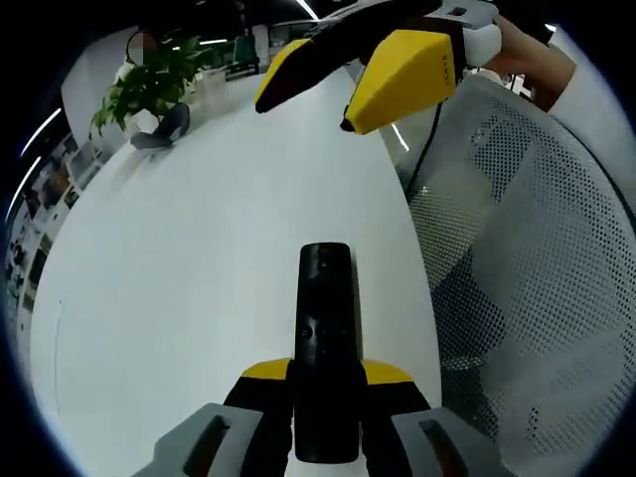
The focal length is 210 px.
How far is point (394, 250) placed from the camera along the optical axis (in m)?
0.176

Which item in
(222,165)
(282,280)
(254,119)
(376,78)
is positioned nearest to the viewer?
(376,78)

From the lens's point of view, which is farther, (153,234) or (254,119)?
(254,119)

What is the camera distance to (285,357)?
131mm

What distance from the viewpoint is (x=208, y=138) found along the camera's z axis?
333mm

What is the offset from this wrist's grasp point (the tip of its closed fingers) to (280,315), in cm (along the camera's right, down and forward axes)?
(-3.3, -0.7, 2.4)

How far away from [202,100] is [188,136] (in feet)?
0.394

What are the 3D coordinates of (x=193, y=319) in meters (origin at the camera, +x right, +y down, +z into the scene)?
(-0.113, 0.053, 0.143)

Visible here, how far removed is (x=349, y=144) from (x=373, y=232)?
0.168 meters

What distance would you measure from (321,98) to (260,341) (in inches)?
21.85

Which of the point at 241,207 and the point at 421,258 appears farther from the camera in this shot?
the point at 241,207

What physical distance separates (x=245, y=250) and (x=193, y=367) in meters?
0.112

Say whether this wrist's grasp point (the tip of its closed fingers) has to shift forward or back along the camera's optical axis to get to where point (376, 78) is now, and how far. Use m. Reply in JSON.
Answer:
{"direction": "back", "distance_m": 0.078}

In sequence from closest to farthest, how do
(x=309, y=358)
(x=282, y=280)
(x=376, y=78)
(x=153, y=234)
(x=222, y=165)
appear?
(x=376, y=78)
(x=309, y=358)
(x=282, y=280)
(x=153, y=234)
(x=222, y=165)

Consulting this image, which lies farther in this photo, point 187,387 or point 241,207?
point 241,207

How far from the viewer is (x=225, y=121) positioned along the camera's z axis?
0.383 metres

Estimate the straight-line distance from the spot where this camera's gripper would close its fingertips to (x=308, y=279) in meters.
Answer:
0.039

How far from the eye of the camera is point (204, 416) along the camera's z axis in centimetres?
4.8

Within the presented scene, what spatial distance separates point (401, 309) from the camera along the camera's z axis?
5.83 inches

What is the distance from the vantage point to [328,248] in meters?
0.147

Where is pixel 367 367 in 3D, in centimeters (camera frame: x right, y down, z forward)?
(2.0, 5.8, 9.8)

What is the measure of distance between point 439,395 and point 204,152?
0.457 metres

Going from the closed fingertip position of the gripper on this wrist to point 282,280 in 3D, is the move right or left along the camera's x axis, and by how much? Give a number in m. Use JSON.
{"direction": "left", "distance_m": 0.034}

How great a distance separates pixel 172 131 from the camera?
35.4 cm

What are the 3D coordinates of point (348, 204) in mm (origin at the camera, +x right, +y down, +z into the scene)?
(20, -52, 207)

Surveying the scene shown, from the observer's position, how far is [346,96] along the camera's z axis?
44.5cm

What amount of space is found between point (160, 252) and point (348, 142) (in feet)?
0.955
